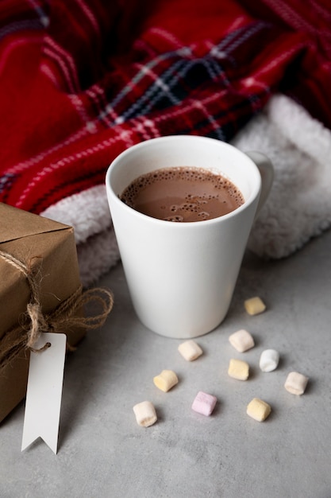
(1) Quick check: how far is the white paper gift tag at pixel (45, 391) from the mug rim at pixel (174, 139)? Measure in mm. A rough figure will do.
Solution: Straight line: 167mm.
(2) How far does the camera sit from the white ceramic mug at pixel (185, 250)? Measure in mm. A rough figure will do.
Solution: About 455mm from the camera.
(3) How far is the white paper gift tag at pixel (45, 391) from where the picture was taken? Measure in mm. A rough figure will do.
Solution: The camera is 456mm from the white paper gift tag at pixel (45, 391).
